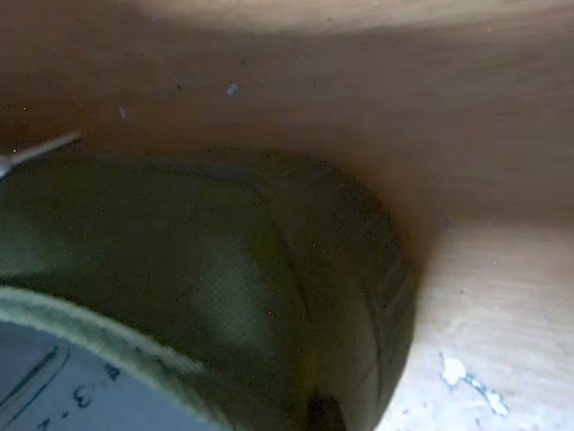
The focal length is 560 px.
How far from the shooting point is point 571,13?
0.112 m

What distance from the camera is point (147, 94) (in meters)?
0.175

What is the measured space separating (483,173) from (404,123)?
2.1cm

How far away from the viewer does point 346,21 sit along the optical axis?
137mm

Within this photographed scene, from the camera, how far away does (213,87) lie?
16.2 cm

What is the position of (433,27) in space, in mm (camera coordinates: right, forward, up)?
(35, 127, 41)

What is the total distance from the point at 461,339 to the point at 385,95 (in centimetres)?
5.7

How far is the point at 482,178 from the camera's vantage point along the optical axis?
129mm

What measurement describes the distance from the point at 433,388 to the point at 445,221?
1.53 inches

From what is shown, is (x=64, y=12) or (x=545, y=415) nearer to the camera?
(x=545, y=415)

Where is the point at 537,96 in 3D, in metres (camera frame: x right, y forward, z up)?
(0.054, 0.119, 0.025)

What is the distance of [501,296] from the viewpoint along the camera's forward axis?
0.132 metres

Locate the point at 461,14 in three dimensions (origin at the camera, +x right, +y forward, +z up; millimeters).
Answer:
(40, 123, 43)

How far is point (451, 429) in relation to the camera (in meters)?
0.145

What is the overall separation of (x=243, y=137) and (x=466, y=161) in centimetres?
6.2

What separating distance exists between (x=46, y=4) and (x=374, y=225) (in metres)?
0.141

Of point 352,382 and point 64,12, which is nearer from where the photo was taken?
point 352,382

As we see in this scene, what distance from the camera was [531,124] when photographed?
121mm

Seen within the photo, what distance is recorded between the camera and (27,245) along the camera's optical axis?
121 mm

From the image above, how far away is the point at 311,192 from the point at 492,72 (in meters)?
0.048
